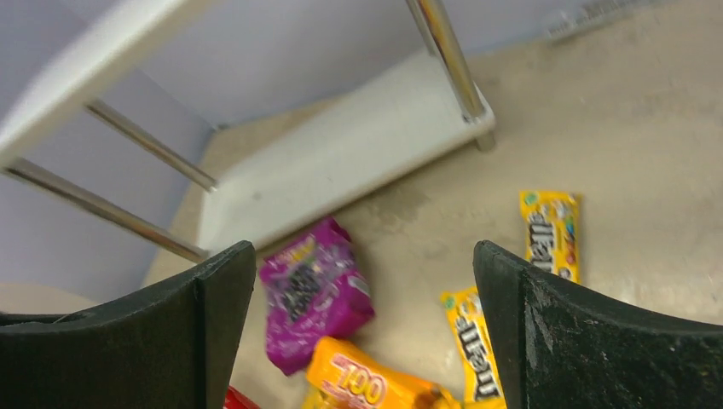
Question: If the items were listed from top to bottom as they appear in the image, would the yellow packet at pixel (548,208) come after the purple pouch?
[1] yes
[2] no
Answer: 2

Question: If I tell a helper to swap the purple pouch with the yellow packet at pixel (548,208), in which direction would they carry the yellow packet at pixel (548,208) across the image, right or left?
[1] right
[2] left
Answer: 2

Question: With the camera turned upside down around its lens axis, which side of the yellow packet at pixel (548,208) would the purple pouch be on, left or right?
[1] left
[2] right
Answer: 2

